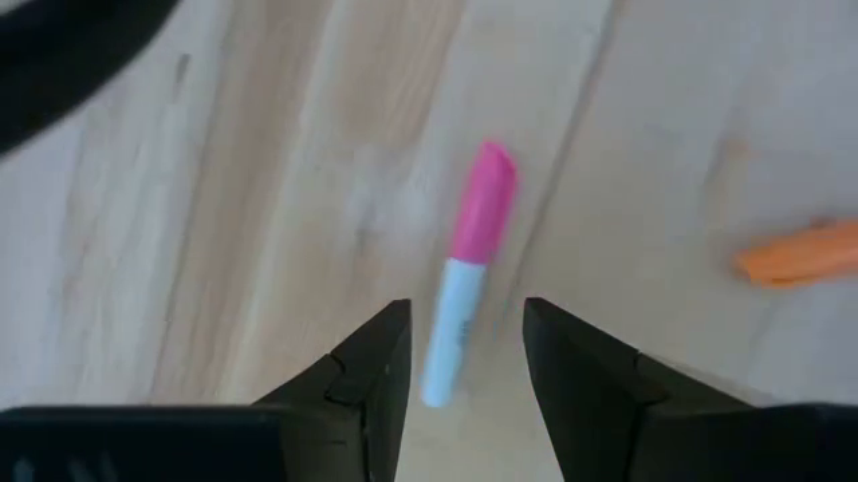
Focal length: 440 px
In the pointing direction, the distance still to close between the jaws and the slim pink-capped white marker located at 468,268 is 0.034 m.
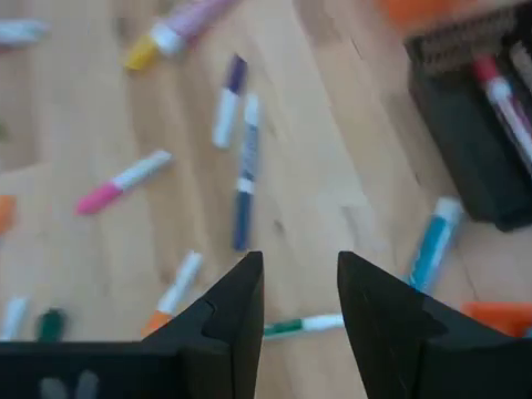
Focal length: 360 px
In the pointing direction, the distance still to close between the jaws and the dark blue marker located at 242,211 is 0.170 m.
